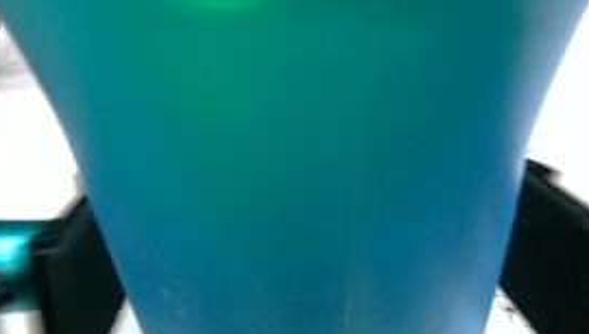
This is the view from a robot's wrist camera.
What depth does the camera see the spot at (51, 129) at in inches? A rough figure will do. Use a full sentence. The scene depth at the spot at (51, 129) is 11 in.
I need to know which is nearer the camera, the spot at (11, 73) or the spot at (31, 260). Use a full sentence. Of the two, the spot at (11, 73) and the spot at (31, 260), the one nearest the camera is the spot at (31, 260).
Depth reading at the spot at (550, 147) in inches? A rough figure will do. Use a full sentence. The distance from the camera to the spot at (550, 147) is 10 in.
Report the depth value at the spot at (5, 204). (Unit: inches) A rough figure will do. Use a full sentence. Looking through the camera, the spot at (5, 204) is about 9 in away.
